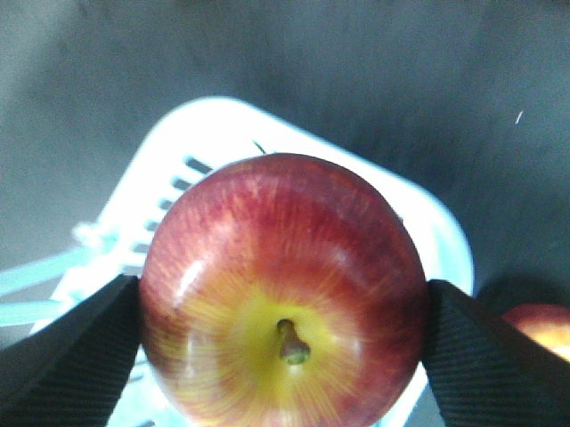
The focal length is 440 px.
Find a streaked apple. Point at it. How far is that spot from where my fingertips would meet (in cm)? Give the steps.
Where the fingertips would meet: at (287, 309), depth ≈ 12.0 cm
Streaked apple: at (283, 291), depth ≈ 9.9 cm
Ahead = object depth − fingertip depth = 9.9 − 12.0 = -2.1 cm
Right of the fingertips ≈ -0.1 cm
Down from the fingertips ≈ -0.9 cm
Straight-line distance = √(ahead² + right² + down²) = √((-2.1)² + (-0.1)² + (-0.9)²) = 2.3 cm
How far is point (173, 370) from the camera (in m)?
0.08
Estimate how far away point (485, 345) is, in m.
0.08
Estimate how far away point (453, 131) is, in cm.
37.8
